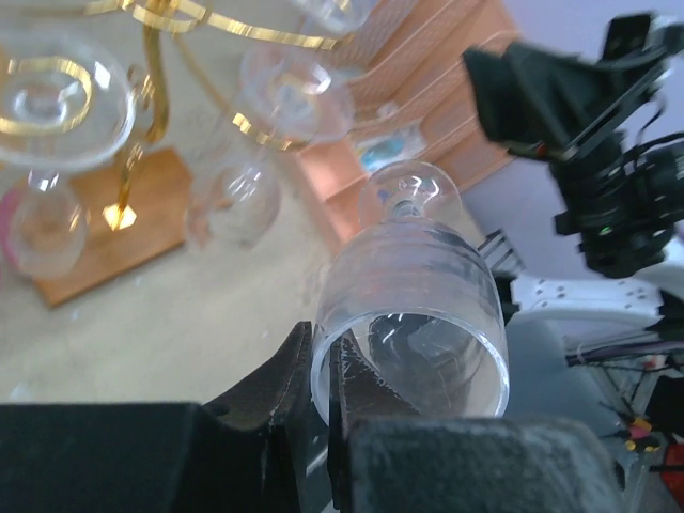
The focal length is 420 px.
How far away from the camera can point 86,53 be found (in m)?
0.187

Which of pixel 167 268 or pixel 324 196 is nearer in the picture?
pixel 167 268

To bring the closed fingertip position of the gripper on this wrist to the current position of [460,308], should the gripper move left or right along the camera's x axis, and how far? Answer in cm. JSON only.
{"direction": "right", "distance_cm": 4.4}

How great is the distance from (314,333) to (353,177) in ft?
1.728

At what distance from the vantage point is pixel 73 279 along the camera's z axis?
42.7 cm

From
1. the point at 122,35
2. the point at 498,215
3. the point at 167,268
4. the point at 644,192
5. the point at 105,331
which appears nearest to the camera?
the point at 644,192

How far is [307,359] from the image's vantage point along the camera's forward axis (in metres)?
0.106

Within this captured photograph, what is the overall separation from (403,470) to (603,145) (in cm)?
36.6

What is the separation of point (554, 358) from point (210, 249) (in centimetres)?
71.7

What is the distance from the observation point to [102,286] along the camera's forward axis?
0.453m

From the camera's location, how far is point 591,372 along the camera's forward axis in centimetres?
91.4

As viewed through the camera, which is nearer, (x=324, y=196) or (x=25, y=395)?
(x=25, y=395)

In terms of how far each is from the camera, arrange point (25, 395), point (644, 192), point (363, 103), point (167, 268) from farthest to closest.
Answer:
1. point (363, 103)
2. point (167, 268)
3. point (25, 395)
4. point (644, 192)

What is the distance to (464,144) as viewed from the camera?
73.1 cm

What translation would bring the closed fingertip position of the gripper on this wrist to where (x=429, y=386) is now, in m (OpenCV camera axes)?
(0.039, 0.022, 0.007)

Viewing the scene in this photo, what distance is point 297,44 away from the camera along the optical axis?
0.817 feet

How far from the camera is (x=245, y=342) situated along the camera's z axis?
0.518 metres

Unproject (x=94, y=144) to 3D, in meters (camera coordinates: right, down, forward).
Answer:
(-0.108, -0.049, 0.175)

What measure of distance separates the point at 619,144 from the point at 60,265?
0.462m

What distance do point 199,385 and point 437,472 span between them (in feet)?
1.617

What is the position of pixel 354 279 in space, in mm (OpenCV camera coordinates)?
(2, 7, 143)

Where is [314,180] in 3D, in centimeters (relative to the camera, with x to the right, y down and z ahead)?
(-4.9, -12.0, 62.2)

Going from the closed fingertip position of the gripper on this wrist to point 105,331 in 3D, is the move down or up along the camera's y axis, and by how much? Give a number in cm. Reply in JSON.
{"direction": "down", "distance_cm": 5.2}

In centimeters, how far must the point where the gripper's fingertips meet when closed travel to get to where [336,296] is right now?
1.5

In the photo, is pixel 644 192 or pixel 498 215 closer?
pixel 644 192

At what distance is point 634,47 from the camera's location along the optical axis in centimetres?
33.2

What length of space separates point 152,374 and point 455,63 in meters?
0.639
